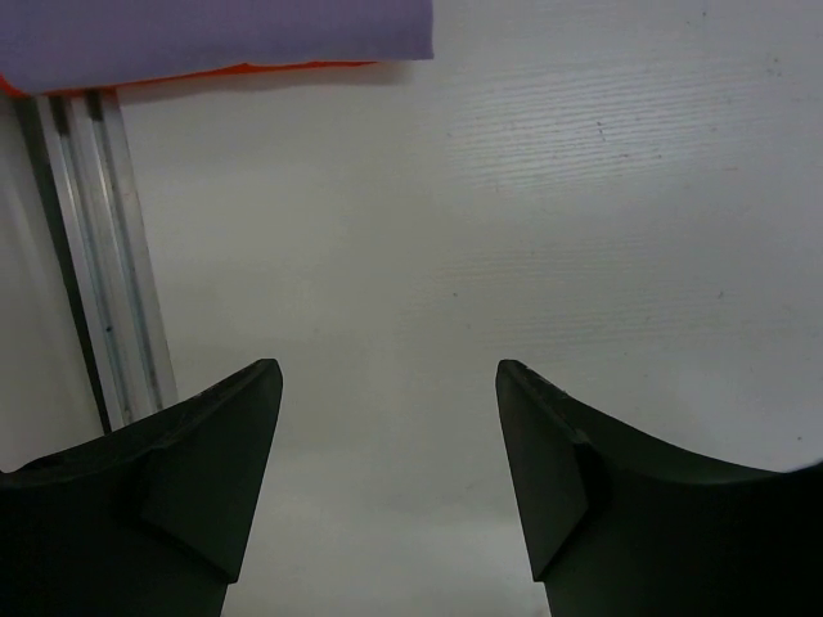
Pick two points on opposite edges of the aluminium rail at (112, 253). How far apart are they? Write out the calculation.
Real size ≈ 5.1 cm
Endpoints: (74, 263), (146, 246)
Size in pixels = √((146 - 74)² + (263 - 246)²) = 74 px
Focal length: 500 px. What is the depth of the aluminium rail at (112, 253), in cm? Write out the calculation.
Distance = focal length × real size / size in pixels = 500 × 5.1 / 74 = 34.5 cm
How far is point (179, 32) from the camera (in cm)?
26.0
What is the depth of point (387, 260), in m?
0.34
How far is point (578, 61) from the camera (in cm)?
31.8
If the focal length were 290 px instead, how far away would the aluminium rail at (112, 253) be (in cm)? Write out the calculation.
Distance = focal length × real size / size in pixels = 290 × 5.1 / 74 = 20.0 cm
